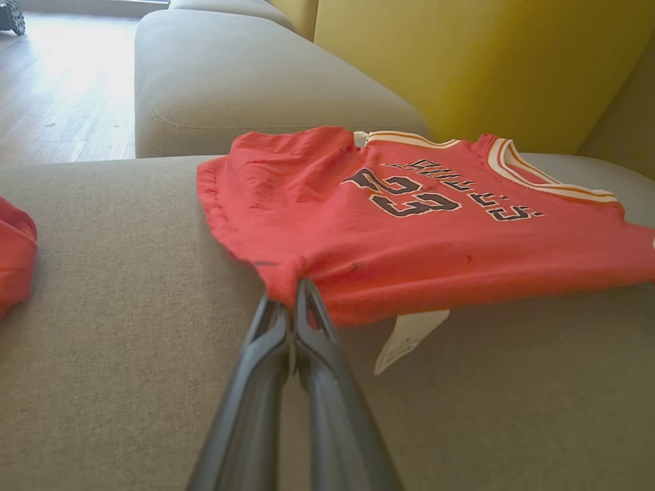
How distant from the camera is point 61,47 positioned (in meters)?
1.631

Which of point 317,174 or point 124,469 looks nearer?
point 124,469

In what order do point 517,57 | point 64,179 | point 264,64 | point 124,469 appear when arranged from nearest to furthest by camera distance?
1. point 124,469
2. point 64,179
3. point 517,57
4. point 264,64

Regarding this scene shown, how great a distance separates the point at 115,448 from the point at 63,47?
2.372m

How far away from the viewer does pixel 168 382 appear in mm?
162

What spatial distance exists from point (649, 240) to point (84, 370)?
0.391 meters

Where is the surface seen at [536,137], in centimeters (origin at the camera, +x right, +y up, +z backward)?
(42.1, 22.0, -71.1)

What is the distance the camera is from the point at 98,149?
0.968 m

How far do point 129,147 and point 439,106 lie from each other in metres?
0.921

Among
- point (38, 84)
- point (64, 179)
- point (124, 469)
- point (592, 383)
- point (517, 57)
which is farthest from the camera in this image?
point (38, 84)

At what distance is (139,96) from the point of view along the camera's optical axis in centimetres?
60.5

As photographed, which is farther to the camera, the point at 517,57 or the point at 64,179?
the point at 517,57

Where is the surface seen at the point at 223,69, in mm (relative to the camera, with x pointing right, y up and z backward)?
(-213, 363, -652)

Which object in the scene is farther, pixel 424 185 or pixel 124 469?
pixel 424 185

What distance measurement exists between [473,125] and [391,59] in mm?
325

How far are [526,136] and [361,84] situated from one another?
0.359 m

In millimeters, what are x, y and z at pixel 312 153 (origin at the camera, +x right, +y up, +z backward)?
(-16, 95, -344)

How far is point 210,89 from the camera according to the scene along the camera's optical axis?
1.845 ft

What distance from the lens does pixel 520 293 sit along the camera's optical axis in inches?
7.24

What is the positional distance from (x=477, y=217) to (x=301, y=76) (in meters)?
0.587

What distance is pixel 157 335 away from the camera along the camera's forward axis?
0.178 metres

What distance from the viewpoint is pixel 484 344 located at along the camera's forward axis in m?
0.222

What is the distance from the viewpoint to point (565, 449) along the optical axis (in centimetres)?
18.7
